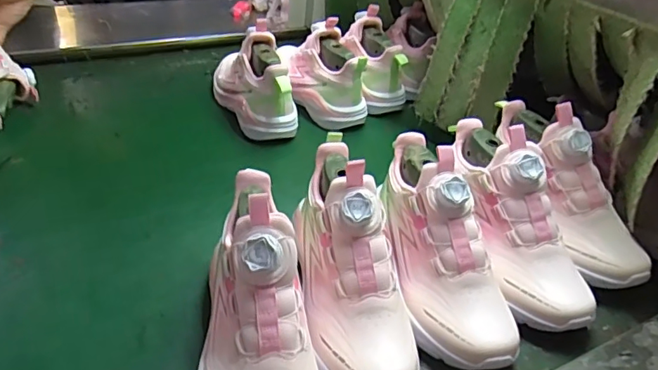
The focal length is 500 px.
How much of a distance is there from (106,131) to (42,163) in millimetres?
111

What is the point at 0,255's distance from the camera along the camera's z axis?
19.56 inches

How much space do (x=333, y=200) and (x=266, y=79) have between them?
0.943ft

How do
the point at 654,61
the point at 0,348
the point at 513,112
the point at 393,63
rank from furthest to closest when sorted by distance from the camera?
the point at 393,63 → the point at 513,112 → the point at 654,61 → the point at 0,348

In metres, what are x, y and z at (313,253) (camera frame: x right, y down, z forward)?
(-0.015, 0.064, 0.476)

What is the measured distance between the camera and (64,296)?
0.470 m

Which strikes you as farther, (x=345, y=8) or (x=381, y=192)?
(x=345, y=8)

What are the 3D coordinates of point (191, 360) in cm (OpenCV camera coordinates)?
(-11.7, 15.0, 42.9)

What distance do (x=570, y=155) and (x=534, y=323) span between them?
0.628 feet

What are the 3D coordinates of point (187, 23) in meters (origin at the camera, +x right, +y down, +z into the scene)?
(-0.306, -0.349, 1.082)

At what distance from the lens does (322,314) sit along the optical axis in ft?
1.439

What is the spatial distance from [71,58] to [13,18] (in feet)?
0.329

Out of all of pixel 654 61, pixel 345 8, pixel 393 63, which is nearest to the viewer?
pixel 654 61

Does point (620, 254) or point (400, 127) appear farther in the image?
point (400, 127)

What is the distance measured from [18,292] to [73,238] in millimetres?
79

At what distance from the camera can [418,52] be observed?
33.04 inches

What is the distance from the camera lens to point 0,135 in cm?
67.6

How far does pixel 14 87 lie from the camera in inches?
28.29

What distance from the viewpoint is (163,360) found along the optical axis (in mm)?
429

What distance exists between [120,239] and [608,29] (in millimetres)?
557

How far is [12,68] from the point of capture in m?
0.725

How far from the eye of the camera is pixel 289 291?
387 millimetres

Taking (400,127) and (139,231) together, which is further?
(400,127)
